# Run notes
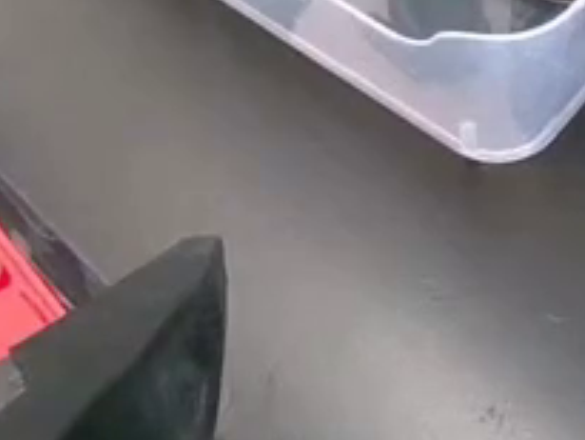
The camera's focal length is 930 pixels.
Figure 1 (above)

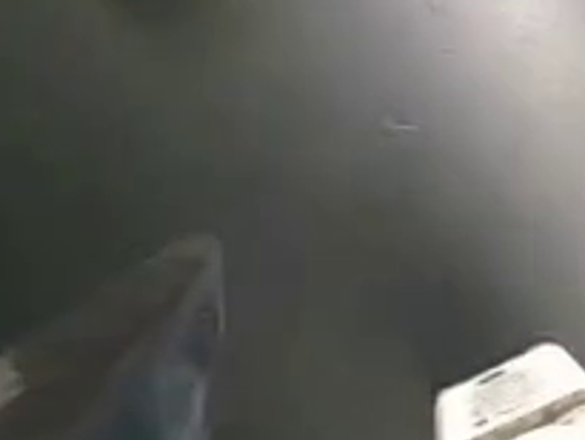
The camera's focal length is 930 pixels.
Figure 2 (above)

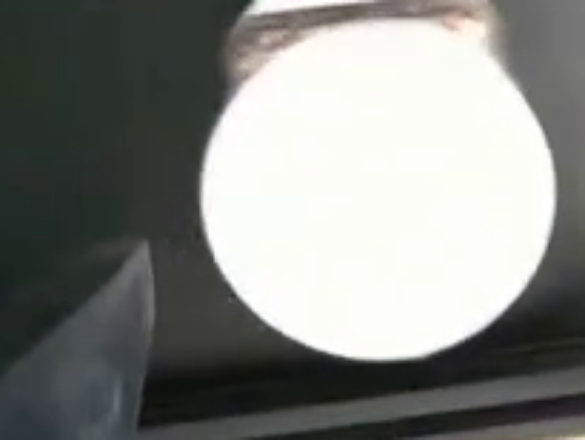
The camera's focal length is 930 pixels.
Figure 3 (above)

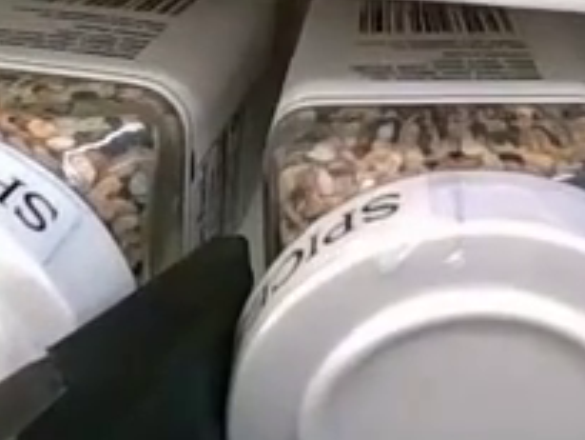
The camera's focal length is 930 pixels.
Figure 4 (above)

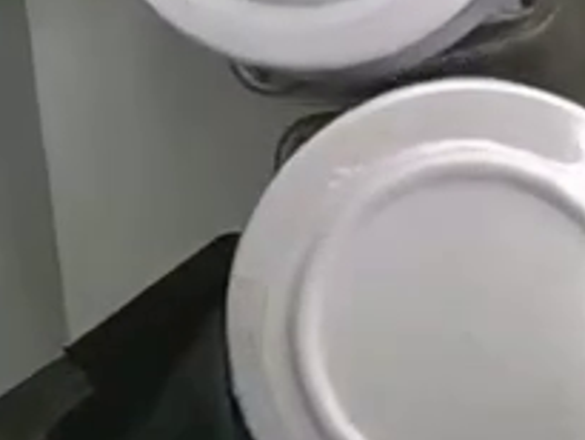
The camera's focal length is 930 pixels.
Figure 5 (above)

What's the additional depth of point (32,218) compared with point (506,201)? roughly 0.124 m
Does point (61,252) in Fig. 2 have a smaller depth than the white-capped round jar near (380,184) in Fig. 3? no
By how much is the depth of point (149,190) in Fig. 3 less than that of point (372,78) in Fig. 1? 0.092 m
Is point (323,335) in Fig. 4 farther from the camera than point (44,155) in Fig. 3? no
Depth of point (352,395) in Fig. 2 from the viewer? roughly 0.301 m
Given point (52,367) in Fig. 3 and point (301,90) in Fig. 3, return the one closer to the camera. point (52,367) in Fig. 3
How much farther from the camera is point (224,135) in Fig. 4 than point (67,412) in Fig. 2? 0.059 m
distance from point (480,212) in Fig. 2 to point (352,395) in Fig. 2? roughly 0.071 m
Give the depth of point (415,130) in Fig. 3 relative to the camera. roughly 0.126 m
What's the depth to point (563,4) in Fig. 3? roughly 0.217 m
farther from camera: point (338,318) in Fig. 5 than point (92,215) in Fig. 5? no
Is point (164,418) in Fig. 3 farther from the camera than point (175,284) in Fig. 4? yes
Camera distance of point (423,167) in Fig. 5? roughly 0.082 m
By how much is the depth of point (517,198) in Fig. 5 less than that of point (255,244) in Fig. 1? 0.249 m
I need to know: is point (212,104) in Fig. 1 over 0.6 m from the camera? no
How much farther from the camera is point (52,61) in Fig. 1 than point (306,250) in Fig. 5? 0.307 m
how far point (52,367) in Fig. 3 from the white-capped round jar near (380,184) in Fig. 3 roughly 0.059 m
